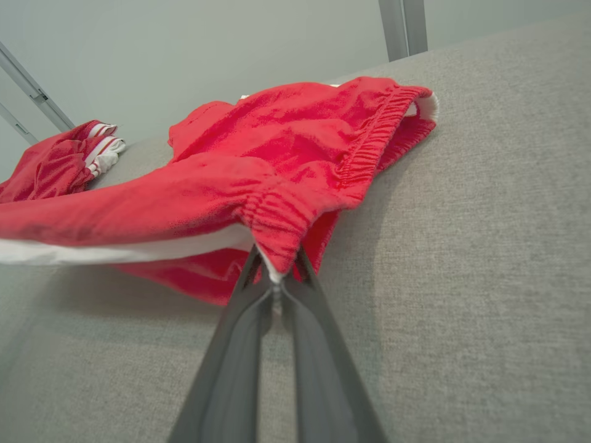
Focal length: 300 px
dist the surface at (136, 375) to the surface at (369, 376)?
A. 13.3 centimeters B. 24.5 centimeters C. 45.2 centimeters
A
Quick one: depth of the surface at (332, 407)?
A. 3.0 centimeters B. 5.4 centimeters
B
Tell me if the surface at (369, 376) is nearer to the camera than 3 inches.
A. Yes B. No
B
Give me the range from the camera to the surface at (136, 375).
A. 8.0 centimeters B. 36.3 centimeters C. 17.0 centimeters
C
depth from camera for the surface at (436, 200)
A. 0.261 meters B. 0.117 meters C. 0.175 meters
C
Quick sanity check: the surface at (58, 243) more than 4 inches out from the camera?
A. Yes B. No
A
